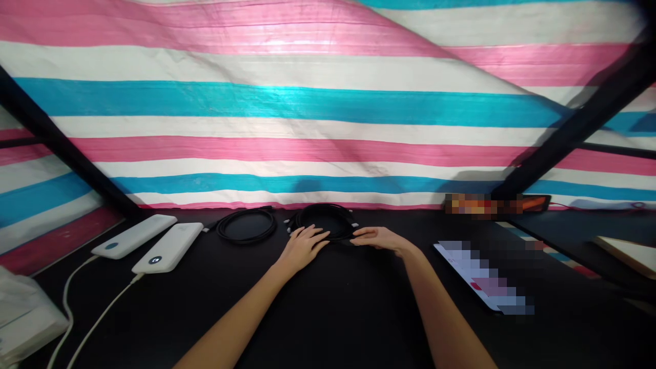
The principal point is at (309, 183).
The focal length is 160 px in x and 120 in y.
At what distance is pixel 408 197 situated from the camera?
0.510 meters

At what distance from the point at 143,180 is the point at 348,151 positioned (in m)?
0.568

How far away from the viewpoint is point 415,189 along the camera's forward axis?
0.482 metres

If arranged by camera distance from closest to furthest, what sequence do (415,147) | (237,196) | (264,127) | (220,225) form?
(264,127) < (415,147) < (220,225) < (237,196)

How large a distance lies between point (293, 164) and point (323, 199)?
0.190 m

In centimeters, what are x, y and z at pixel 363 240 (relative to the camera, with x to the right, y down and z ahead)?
(12.1, 16.8, 36.2)

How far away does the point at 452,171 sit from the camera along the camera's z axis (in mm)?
449

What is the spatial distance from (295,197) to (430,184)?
0.399m

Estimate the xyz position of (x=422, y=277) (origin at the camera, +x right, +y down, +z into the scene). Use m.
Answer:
(0.185, 0.203, 0.266)

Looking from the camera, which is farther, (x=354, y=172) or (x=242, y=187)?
(x=242, y=187)

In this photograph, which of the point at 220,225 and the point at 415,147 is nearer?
the point at 415,147

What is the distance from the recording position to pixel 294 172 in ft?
1.400

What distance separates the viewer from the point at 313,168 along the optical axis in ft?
1.389

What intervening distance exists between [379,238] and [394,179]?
0.735ft

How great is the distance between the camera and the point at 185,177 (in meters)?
0.452

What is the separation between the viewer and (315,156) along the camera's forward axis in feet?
1.332

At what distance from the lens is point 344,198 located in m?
0.519

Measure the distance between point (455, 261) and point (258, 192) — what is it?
516 mm

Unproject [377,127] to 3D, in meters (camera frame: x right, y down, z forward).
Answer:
(0.155, -0.170, 0.371)

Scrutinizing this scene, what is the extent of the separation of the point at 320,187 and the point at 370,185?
0.147 metres

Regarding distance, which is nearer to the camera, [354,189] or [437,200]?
[354,189]

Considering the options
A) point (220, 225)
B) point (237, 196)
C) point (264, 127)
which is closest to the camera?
point (264, 127)

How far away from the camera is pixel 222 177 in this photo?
0.448m
